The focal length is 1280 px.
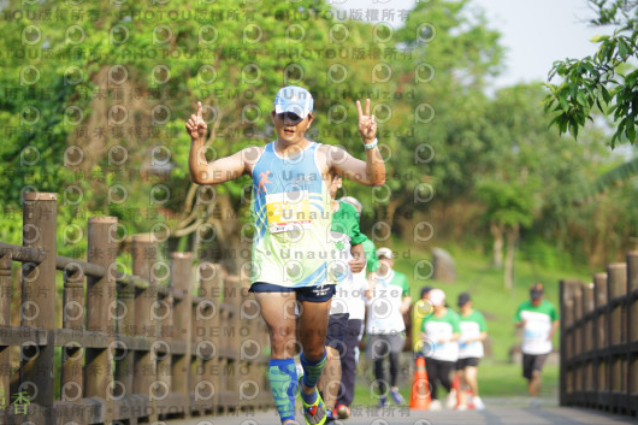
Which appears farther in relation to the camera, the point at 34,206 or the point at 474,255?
the point at 474,255

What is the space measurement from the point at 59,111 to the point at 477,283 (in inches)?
1513

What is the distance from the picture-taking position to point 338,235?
968 centimetres

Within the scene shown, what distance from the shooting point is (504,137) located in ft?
204

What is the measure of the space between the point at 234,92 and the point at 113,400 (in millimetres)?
16549

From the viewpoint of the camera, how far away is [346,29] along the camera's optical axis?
28867mm

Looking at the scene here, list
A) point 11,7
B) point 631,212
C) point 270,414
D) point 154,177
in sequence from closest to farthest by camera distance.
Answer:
point 270,414 → point 154,177 → point 11,7 → point 631,212

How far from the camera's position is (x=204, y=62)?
25.0 m

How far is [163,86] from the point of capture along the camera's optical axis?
85.0ft

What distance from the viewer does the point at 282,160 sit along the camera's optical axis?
7524mm

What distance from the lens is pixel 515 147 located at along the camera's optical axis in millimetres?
64675

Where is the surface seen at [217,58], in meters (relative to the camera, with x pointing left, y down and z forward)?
(2.08, -3.15, 26.14)

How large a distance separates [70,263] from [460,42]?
207 ft

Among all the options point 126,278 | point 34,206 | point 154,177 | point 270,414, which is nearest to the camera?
point 34,206

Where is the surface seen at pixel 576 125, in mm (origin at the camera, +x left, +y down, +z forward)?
(-1409, -475, 7039)

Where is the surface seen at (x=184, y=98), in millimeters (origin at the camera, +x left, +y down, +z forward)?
(2790, -2377, 26583)

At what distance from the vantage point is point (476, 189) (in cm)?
6263

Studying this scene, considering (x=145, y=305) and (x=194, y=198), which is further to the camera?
(x=194, y=198)

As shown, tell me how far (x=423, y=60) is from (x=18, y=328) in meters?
54.2

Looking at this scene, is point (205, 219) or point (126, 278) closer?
point (126, 278)

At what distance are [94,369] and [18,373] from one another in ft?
5.12

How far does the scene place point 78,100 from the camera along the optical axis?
82.4 ft

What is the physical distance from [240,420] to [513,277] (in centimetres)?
4926
